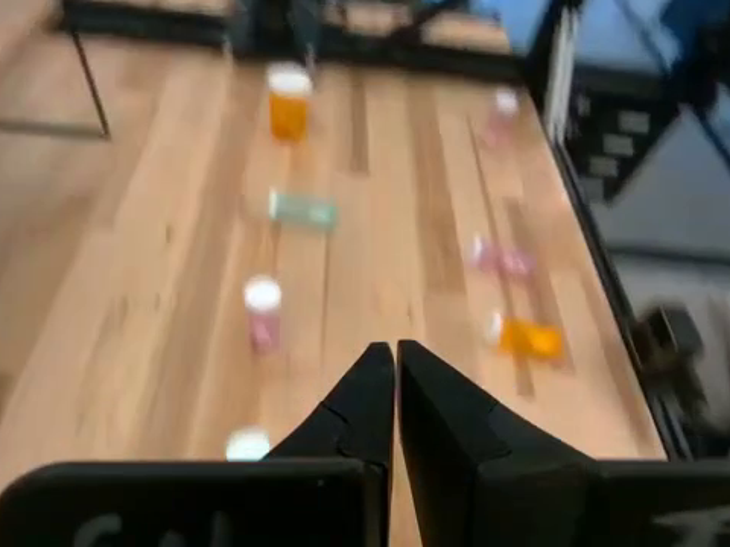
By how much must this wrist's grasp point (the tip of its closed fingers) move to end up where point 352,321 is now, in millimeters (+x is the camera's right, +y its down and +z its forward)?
(-18, 21, 316)

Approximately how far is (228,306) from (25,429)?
0.552 ft

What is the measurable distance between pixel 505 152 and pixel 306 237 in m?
0.289

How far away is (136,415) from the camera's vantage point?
34.7cm

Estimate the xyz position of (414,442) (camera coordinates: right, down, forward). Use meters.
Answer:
(0.009, 0.030, 0.088)

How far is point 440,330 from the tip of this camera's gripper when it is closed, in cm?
33.3

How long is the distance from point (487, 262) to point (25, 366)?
1.331 feet

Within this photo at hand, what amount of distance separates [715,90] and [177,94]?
29.06 inches

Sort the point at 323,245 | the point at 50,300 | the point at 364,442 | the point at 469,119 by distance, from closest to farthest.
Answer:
the point at 364,442 < the point at 50,300 < the point at 323,245 < the point at 469,119

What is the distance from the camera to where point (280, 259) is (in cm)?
45.5

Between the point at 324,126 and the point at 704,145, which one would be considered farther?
the point at 704,145

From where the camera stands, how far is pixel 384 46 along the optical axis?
66.7 cm

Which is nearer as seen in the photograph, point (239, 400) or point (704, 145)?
point (239, 400)

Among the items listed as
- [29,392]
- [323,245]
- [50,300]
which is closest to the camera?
[29,392]

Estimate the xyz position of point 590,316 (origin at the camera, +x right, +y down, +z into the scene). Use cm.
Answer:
(21.4, 4.1, 47.4)

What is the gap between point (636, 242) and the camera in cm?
184.3

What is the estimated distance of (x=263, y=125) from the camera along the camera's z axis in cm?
56.9

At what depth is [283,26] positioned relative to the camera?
2.085 feet

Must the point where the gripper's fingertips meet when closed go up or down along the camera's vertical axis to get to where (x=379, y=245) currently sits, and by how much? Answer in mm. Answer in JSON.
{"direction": "up", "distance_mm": 48}

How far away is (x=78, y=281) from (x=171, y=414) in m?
0.149

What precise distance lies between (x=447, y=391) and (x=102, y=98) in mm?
612

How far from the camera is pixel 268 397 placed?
14.67 inches

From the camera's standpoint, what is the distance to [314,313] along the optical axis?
1.392ft

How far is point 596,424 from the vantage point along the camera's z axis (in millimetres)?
405

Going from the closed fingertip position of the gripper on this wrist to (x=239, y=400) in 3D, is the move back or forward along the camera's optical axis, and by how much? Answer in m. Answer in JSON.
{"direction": "forward", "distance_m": 0.257}

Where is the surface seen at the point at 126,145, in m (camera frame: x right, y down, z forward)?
(-0.254, -0.137, 0.514)

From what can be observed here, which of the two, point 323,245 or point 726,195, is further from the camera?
point 726,195
